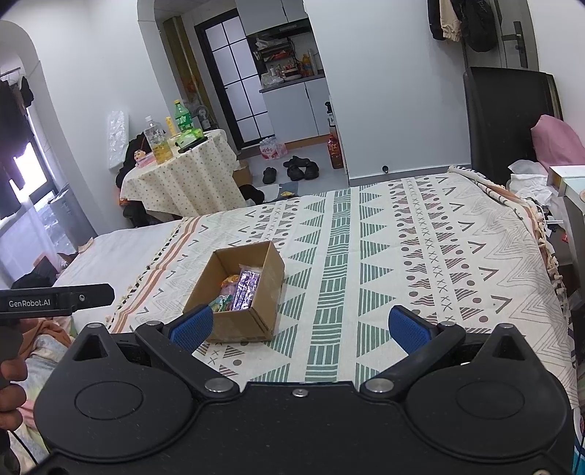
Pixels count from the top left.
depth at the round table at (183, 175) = 3.5 feet.
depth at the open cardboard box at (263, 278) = 1.6 feet.
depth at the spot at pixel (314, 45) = 8.5 feet.
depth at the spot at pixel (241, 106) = 10.5 feet.
